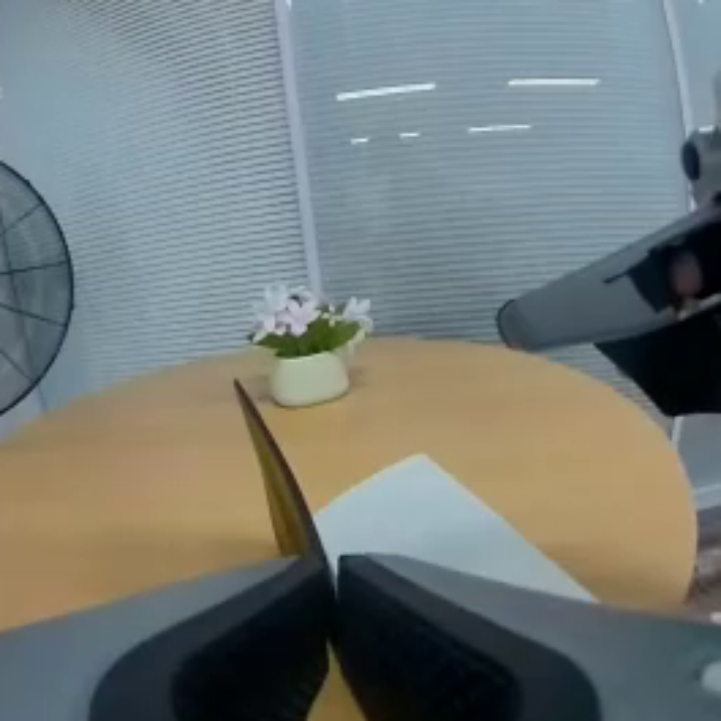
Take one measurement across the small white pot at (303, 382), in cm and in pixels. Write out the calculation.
True size ≈ 12.0 cm
Opposite edges: (270, 380), (346, 380)
Size in the image = 346 - 270 = 76 px
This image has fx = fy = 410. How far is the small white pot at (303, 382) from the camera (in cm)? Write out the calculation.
Depth = focal length * true size / size in the image = 410 * 12.0 / 76 = 64.7 cm
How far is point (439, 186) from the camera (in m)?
1.017
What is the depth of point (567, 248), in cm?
101.5
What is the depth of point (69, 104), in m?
1.060
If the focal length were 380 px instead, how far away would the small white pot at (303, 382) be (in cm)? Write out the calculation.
Depth = focal length * true size / size in the image = 380 * 12.0 / 76 = 60.0 cm
